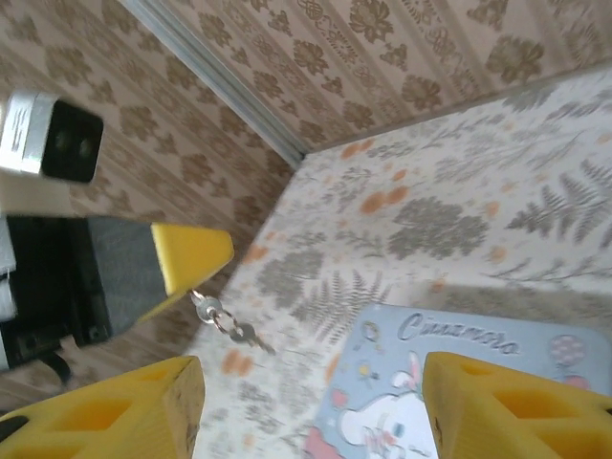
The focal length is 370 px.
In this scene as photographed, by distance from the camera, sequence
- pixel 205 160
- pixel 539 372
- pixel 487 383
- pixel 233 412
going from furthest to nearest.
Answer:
pixel 205 160, pixel 233 412, pixel 539 372, pixel 487 383

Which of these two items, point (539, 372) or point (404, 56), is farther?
point (404, 56)

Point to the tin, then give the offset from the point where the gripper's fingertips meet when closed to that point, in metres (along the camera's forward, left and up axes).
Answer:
(403, 370), offset (0.159, -0.063, -0.060)

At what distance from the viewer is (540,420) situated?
60 mm

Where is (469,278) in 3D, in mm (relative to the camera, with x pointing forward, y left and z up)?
(349, -150, -46)

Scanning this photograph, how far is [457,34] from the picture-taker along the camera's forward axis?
474 mm

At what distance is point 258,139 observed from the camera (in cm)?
83.7

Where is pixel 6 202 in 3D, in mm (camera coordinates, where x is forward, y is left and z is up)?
(177, 145, 13)

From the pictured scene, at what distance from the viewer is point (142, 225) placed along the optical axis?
0.176 m

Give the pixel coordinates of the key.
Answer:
(203, 304)

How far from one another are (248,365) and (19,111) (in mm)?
409

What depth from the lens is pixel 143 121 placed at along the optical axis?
695 millimetres

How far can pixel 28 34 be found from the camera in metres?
0.593

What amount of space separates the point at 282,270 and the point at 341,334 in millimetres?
198

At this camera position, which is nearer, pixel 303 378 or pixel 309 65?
pixel 303 378

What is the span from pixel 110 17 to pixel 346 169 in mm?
504

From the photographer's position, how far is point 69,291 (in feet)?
0.591

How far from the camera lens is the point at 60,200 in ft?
0.652

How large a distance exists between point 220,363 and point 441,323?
0.398 meters
